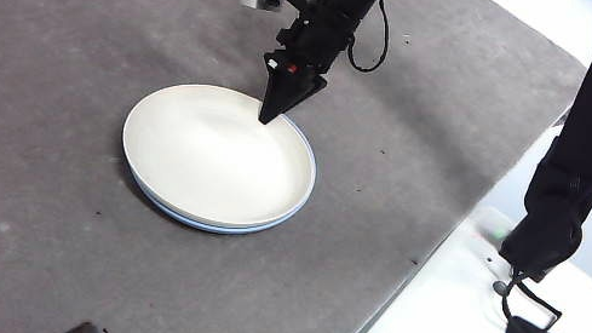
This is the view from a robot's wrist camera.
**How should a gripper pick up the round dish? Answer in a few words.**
Pinch it gently by the rim

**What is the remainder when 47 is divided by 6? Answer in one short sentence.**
The remainder is 5.

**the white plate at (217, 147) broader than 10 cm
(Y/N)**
Y

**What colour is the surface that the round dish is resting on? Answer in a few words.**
Greyish brown

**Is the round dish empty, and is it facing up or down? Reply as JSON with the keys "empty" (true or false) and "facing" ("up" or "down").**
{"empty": true, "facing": "up"}

